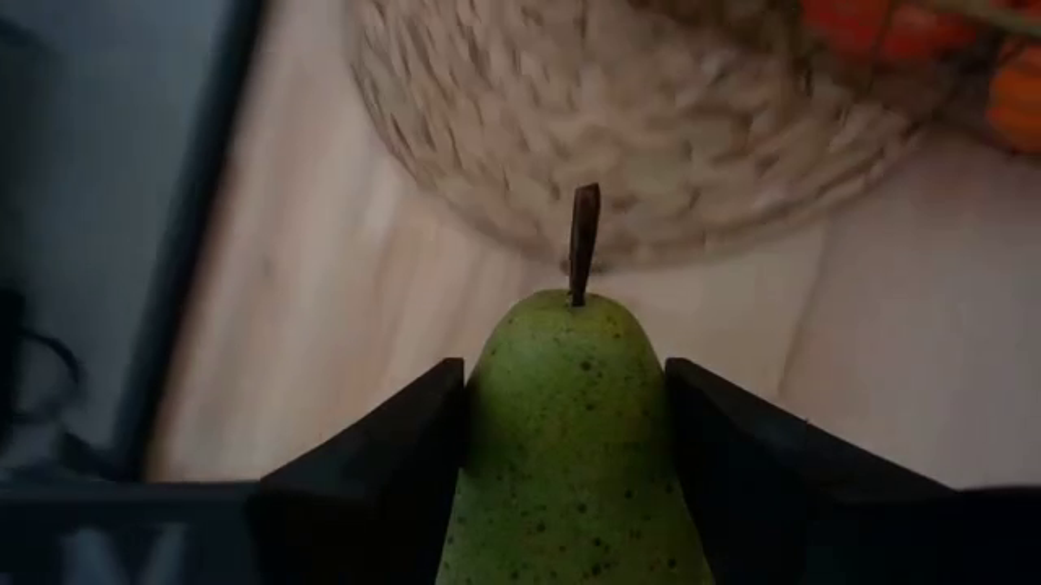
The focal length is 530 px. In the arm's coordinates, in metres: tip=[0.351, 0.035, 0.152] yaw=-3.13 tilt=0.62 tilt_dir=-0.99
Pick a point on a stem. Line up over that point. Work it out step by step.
Stem: pixel (583, 246)
Where the gripper would land: (572, 388)
Error right in the picture ≈ 0.005 m
Error up in the picture ≈ 0.027 m
Picture right, in the arm's axes = (cos(yaw), sin(yaw)) = (cos(-3.13), sin(-3.13)) = (-1.000, -0.012)
Picture up, in the arm's axes = (-sin(yaw), cos(yaw)) = (0.012, -1.000)
Move = error right × picture right + error up × picture up = 0.005 × (-1.000, -0.012) + 0.027 × (0.012, -1.000) = (-0.005, -0.027) m
Target = tip + move = (0.351, 0.035) + (-0.005, -0.027) = (0.346, 0.008) m
Distance to move = √((-0.005)² + (-0.027)²) = 0.027 m
Lined up already (within 0.02 m)? 0.027 ≥ 0.02, so no
